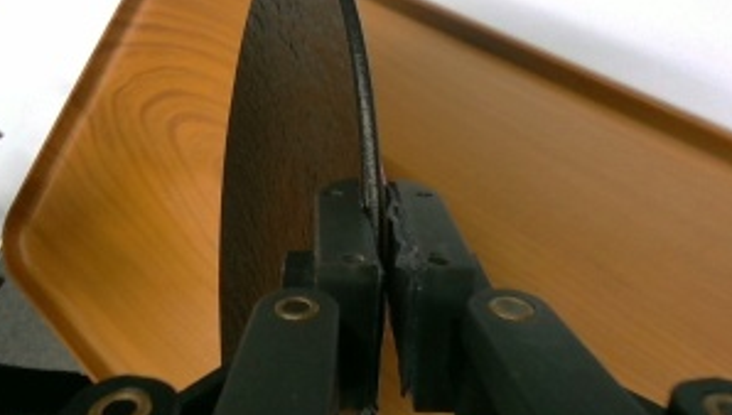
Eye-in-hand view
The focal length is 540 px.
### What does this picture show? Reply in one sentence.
A black robotic gripper pinches the edge of a thin, dark brown object with a curved outline above a wood-grain tray with rounded corners.

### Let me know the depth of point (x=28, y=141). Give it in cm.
about 36.5 centimetres

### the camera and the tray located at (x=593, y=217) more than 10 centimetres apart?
yes

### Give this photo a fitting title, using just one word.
Grasp

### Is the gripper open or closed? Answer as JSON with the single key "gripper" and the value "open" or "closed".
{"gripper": "closed"}

